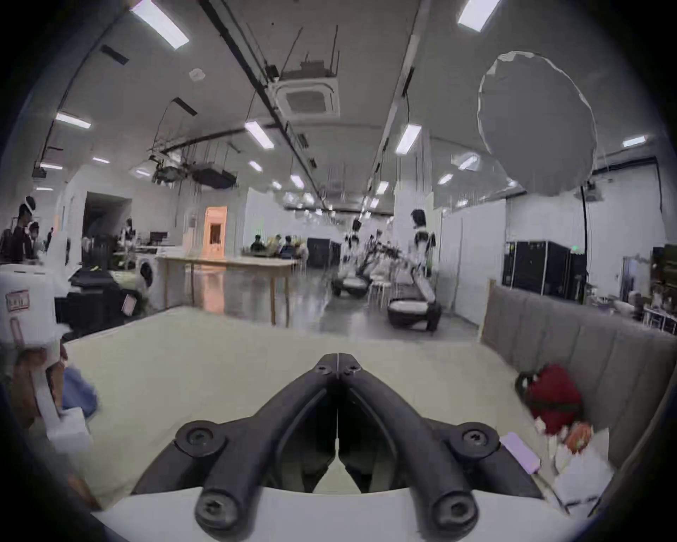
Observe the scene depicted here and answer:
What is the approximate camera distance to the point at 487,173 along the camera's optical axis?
20.222 ft

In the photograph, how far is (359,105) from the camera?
4.376m

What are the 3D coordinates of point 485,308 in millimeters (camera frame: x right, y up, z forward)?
(849, -215, 947)

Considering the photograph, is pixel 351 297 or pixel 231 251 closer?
pixel 351 297

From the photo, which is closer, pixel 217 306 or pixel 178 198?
pixel 217 306

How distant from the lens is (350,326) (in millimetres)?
2476

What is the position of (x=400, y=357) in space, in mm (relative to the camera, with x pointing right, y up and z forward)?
(286, -398, 838)

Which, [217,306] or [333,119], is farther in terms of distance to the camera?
[333,119]

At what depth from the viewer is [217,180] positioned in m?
5.730

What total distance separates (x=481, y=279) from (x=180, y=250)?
424.7 cm

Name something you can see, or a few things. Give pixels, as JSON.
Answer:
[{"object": "shirt", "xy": [79, 391]}]

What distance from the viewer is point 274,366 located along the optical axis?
0.688 metres

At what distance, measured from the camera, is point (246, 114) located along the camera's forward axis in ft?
14.646

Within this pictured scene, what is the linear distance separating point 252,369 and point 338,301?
304.0cm

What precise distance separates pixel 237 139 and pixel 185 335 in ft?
27.509

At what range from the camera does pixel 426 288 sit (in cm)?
240.9

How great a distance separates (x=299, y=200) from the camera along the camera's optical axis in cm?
900.9

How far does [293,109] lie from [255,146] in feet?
17.903
